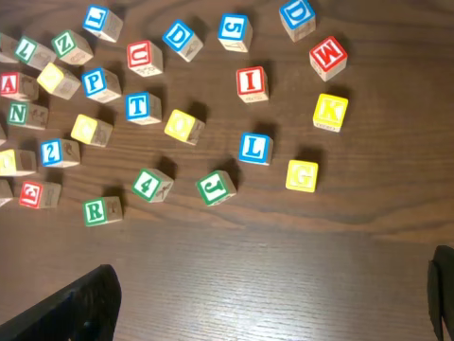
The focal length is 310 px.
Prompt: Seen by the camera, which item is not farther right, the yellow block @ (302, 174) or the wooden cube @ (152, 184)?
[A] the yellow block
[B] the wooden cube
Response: B

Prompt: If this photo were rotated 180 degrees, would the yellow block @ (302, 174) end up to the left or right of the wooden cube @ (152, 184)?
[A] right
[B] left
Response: B

